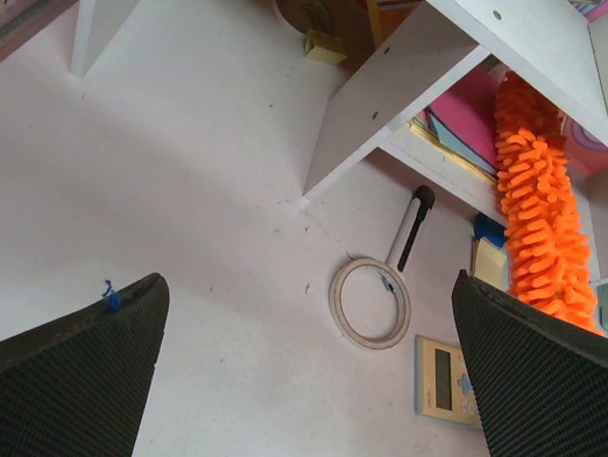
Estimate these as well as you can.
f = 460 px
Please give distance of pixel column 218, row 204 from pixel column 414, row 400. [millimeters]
274 millimeters
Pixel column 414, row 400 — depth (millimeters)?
456 millimeters
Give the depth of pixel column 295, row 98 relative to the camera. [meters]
0.541 meters
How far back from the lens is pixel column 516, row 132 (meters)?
0.438 meters
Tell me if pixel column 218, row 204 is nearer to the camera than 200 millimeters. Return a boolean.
false
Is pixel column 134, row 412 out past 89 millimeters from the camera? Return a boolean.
true
